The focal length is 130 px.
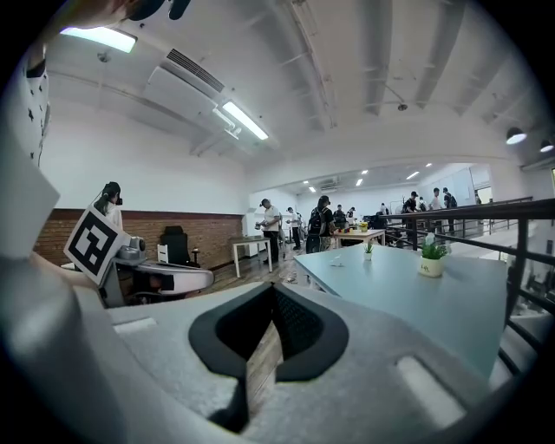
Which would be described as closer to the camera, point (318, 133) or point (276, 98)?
point (276, 98)

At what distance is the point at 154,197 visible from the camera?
185.9cm

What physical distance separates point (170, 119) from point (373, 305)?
3.472 m

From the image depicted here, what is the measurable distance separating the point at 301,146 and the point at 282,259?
3257mm

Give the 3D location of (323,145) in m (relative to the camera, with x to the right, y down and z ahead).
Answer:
(1.282, -1.932, 3.073)

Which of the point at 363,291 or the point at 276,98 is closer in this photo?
the point at 363,291

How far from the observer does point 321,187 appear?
18.243 feet

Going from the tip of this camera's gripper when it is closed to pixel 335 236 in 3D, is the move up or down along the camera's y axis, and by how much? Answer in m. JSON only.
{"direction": "down", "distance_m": 0.282}

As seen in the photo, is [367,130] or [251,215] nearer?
[367,130]

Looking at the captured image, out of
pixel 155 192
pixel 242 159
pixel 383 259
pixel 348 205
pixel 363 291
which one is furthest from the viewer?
pixel 348 205

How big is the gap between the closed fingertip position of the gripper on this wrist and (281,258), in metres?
3.828

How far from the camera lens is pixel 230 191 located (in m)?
3.610

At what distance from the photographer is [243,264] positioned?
11.140ft

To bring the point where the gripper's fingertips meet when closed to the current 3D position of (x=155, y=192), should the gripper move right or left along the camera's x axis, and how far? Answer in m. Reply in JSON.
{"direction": "left", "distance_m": 2.143}

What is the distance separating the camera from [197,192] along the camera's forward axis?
2681 mm

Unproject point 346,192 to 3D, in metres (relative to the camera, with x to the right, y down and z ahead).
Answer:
(3.236, -1.150, 5.395)

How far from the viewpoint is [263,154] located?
3.916 metres

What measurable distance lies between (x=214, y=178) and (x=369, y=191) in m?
5.995

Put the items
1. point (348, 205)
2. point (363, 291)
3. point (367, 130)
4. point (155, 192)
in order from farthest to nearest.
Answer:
point (348, 205), point (367, 130), point (155, 192), point (363, 291)

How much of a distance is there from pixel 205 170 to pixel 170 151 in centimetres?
92.8

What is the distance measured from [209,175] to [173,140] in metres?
1.182

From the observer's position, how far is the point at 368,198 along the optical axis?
498.1 cm

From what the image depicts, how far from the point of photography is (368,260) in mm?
730

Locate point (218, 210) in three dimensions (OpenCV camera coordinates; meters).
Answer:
(-1.425, -0.212, 3.219)

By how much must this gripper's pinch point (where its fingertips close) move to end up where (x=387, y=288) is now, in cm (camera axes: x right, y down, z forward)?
(45.7, 22.6, 28.3)

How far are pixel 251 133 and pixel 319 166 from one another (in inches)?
73.27

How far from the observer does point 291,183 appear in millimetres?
3579
